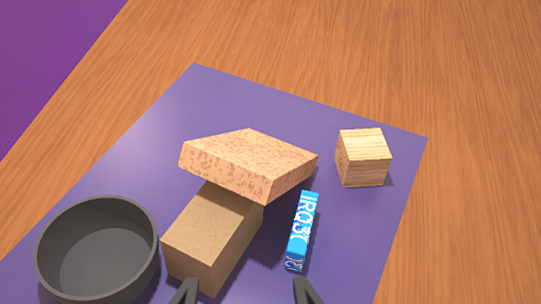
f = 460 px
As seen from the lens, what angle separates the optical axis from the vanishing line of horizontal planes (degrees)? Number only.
47

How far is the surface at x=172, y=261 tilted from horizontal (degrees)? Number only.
90

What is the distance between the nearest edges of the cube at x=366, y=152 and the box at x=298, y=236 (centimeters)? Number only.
3.6

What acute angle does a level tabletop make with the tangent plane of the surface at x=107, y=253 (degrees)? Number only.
0

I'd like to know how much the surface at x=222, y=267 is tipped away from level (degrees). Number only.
90

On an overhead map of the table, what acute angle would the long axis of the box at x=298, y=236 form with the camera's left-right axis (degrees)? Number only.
76

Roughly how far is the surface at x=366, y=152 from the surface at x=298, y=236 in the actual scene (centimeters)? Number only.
9.6

